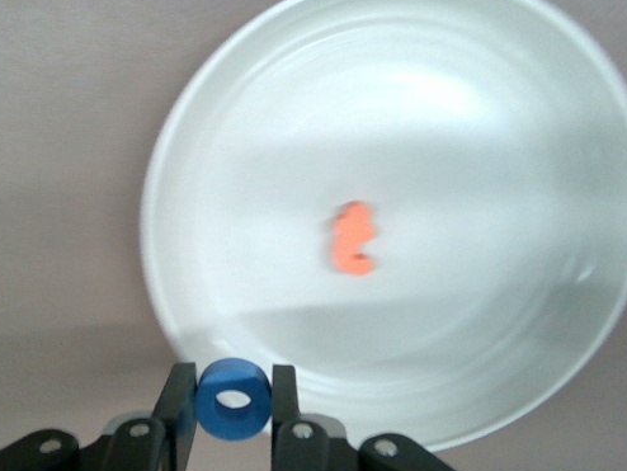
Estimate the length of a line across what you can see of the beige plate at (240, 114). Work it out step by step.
Physical size ≈ 19.6 cm
Opposite edges: (183, 91), (623, 306)
Apparent size = √((623 − 183)² + (306 − 91)²) = 490 px
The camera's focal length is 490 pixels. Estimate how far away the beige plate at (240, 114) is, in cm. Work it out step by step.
Distance = focal length × physical size ÷ apparent size = 490 × 19.6 ÷ 490 = 19.6 cm
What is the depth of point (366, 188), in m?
0.209
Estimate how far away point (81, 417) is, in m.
0.240
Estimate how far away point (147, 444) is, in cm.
11.3
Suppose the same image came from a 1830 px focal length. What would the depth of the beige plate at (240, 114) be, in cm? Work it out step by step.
Distance = focal length × physical size ÷ apparent size = 1830 × 19.6 ÷ 490 = 73.2 cm
